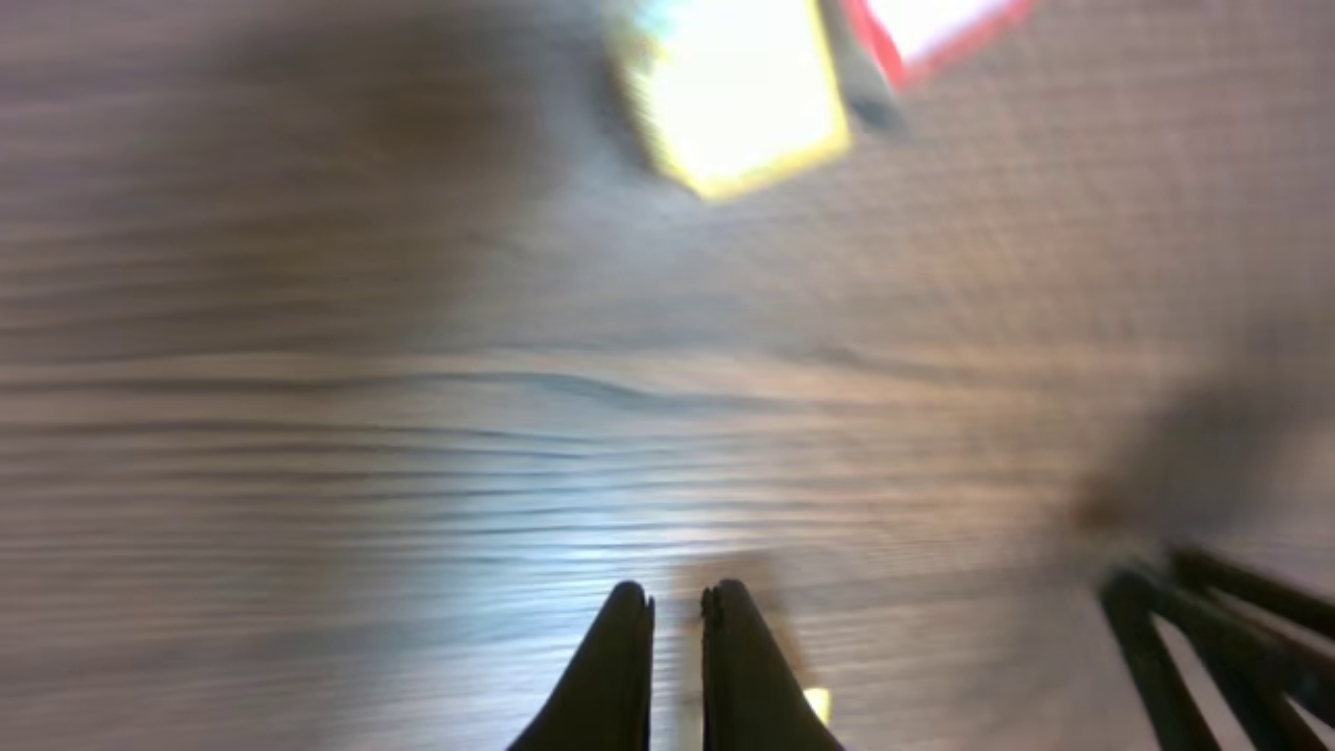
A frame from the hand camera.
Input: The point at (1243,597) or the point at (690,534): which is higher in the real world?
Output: The point at (1243,597) is higher.
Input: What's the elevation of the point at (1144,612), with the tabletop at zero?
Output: It's 2.9 centimetres up.
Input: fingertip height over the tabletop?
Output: I'd estimate 7.6 centimetres.
